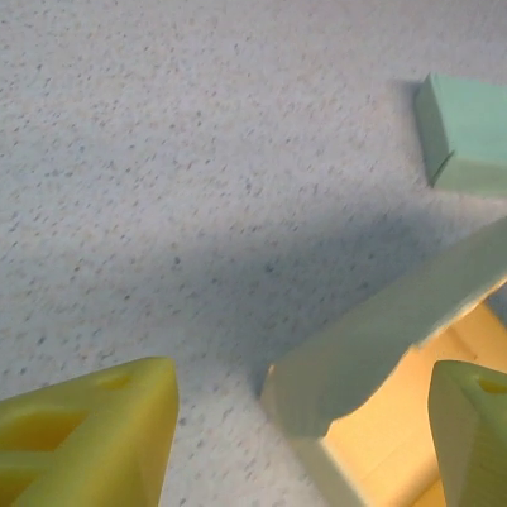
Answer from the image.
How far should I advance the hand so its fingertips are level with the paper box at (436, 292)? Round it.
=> 9 centimetres.
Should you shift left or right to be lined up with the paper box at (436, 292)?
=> Right.
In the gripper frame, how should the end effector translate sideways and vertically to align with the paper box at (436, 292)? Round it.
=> Right 5 centimetres, down 5 centimetres.
